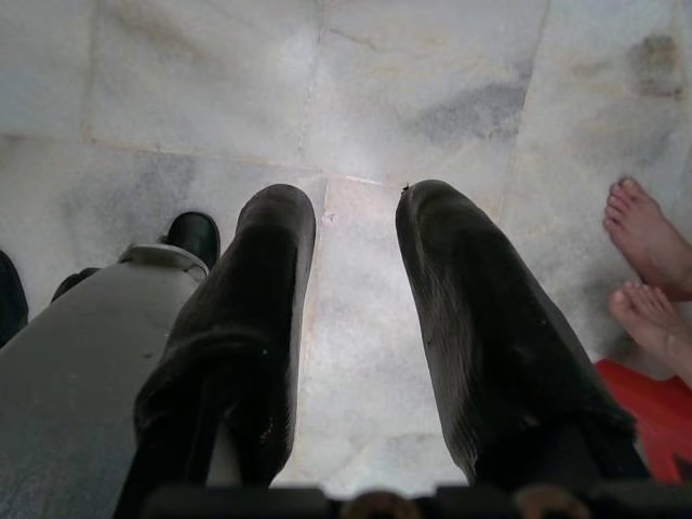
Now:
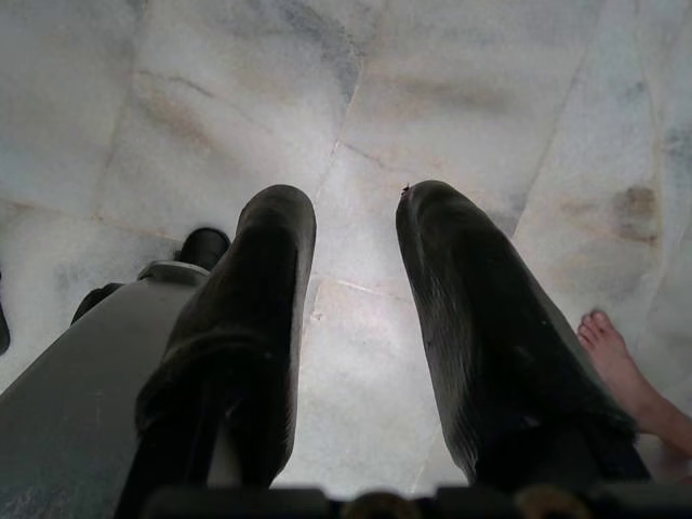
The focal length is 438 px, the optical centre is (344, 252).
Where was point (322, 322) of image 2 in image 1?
[336, 222]
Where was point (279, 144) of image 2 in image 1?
[262, 38]
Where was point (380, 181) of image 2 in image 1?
[373, 64]
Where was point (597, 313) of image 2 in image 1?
[626, 180]
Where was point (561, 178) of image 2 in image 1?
[568, 38]
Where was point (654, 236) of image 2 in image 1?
[679, 89]
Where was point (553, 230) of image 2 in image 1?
[566, 96]
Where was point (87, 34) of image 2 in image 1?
out of view
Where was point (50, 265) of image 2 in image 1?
[52, 195]
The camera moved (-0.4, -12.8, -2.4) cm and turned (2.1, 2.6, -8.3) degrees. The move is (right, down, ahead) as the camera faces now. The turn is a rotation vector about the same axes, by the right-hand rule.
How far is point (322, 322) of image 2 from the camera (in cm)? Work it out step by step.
In image 1: (336, 222)
Lens distortion: small
Without the rotation = (336, 222) rotated by (-2.1, -2.6, 8.3) degrees = (319, 236)
Parallax in y = 236 - 322 = -86 px
Pixels from centre = 236 - 252 = -16 px
Depth = (focal length · move down - pixels from centre · move ahead) / parallax = (438 · (-12.8) - (-16) · (-2.4)) / (-86) = (-5606.4 - 38.4) / (-86) = -5644.8 / (-86) = 65.6 cm
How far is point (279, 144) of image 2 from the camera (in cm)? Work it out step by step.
In image 1: (262, 38)
Lens distortion: small
Without the rotation = (262, 38) rotated by (-2.1, -2.6, 8.3) degrees = (273, 45)
Parallax in y = 45 - 144 = -99 px
Pixels from centre = 45 - 252 = -207 px
Depth = (focal length · move down - pixels from centre · move ahead) / parallax = (438 · (-12.8) - (-207) · (-2.4)) / (-99) = (-5606.4 - 496.8) / (-99) = -6103.2 / (-99) = 61.6 cm
